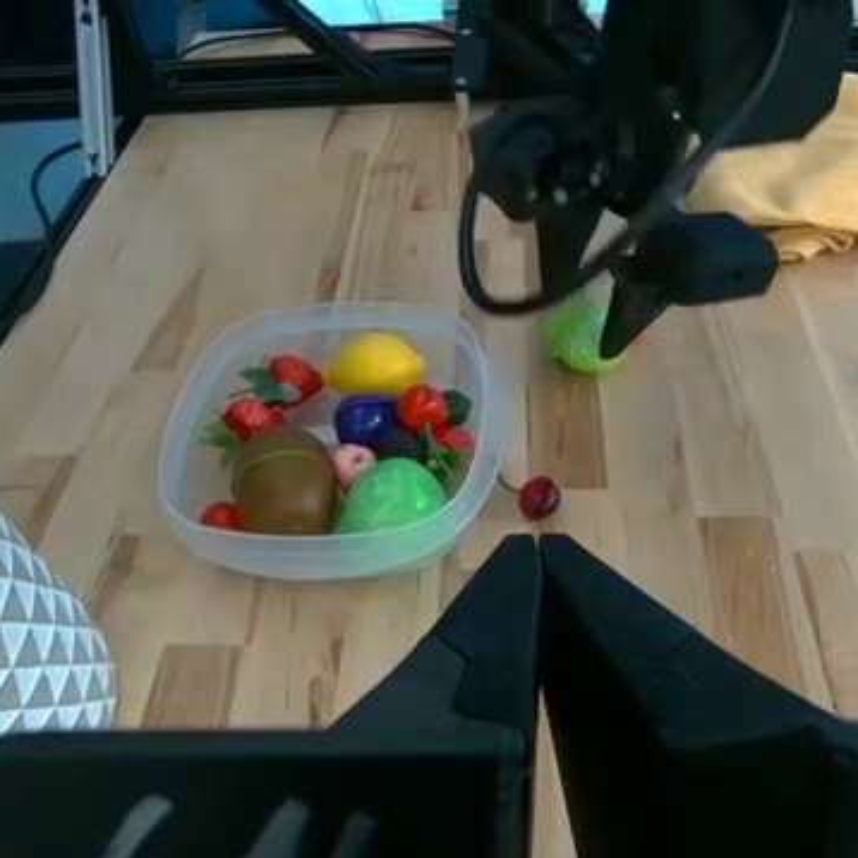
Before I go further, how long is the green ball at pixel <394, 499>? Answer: 4.7 centimeters
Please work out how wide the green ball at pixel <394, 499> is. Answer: 3.1 centimeters
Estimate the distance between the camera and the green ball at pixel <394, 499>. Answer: 36.8 centimeters
